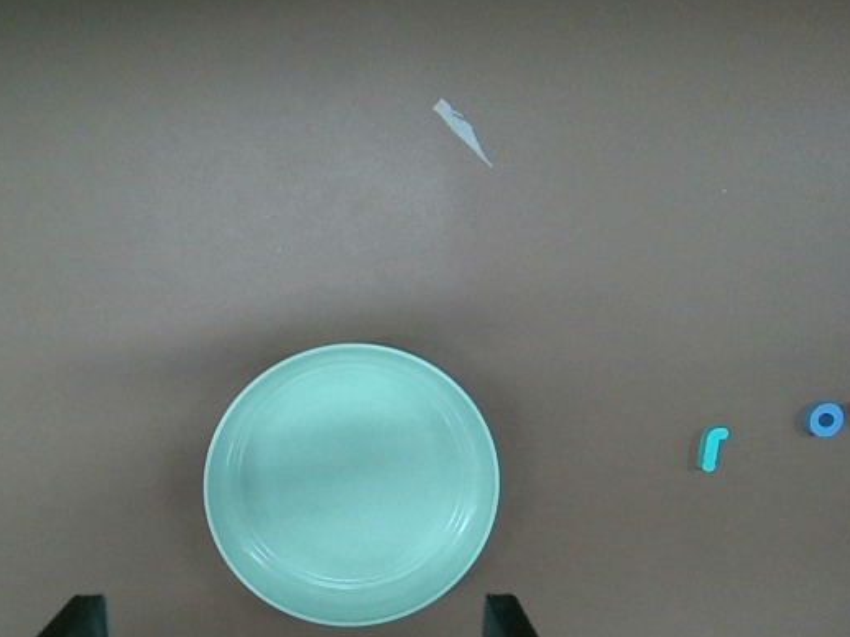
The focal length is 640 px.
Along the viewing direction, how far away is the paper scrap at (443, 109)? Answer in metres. Looks like 0.412 m.
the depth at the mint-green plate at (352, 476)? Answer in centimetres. 44.8 cm or so.
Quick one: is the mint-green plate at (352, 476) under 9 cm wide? no
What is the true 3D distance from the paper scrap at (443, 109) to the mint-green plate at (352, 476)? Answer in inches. My estimate is 10.0 in.
